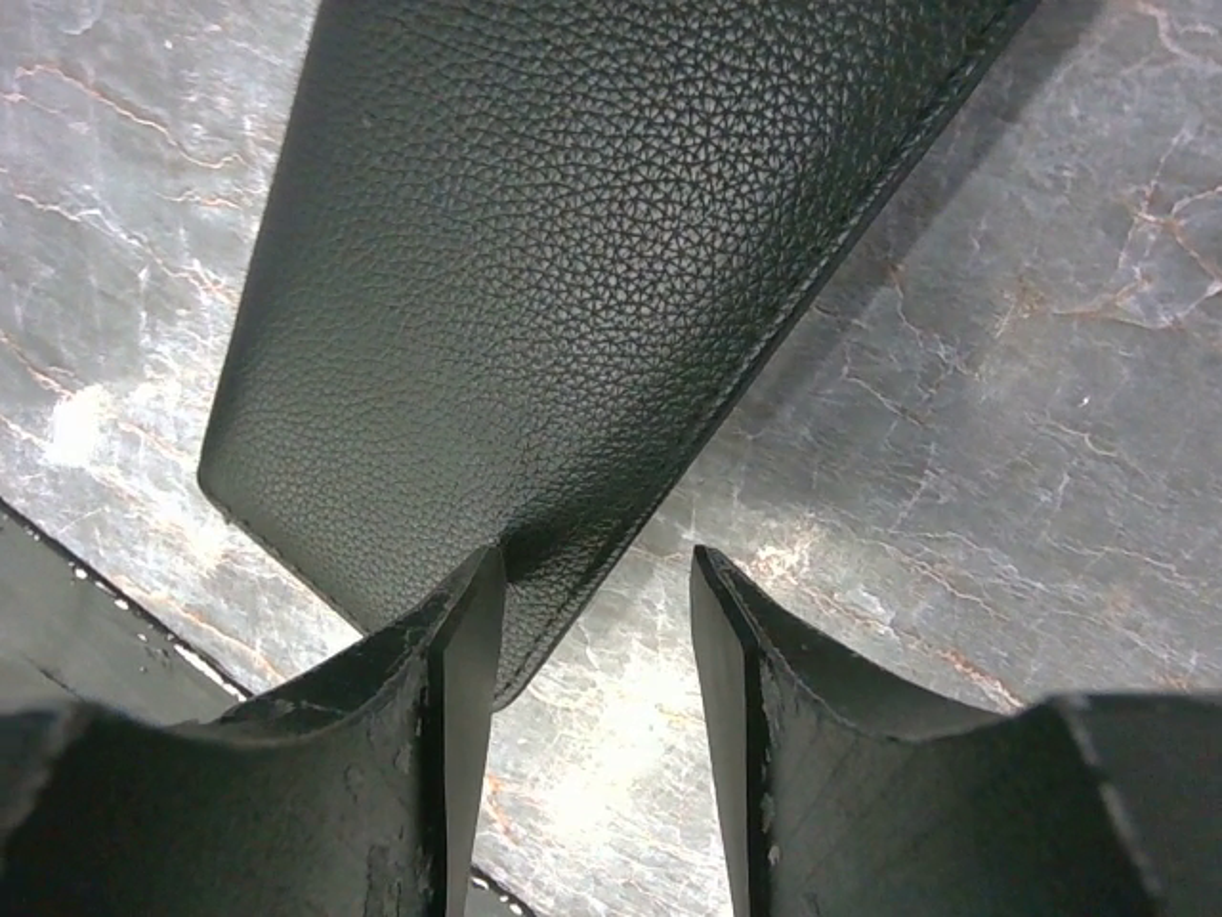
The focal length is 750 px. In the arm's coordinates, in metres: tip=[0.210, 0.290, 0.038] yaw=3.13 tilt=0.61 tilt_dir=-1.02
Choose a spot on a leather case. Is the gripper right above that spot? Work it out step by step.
Leather case: at (554, 220)
Where the gripper would land: (597, 564)
Gap right in the picture ≈ -0.009 m
Gap up in the picture ≈ 0.065 m
Picture right, in the arm's axes = (cos(yaw), sin(yaw)) = (cos(3.13), sin(3.13)) = (-1.000, 0.012)
Picture up, in the arm's axes = (-sin(yaw), cos(yaw)) = (-0.012, -1.000)
Move = gap right * picture right + gap up * picture up = -0.009 * (-1.000, 0.012) + 0.065 * (-0.012, -1.000) = (0.008, -0.065) m
New position = tip + move = (0.210, 0.290) + (0.008, -0.065) = (0.218, 0.225) m
Length of the move = sqrt(0.008^2 + (-0.065)^2) = 0.065 m
Lined up (within 0.02 m)? 0.065 >= 0.02, so no
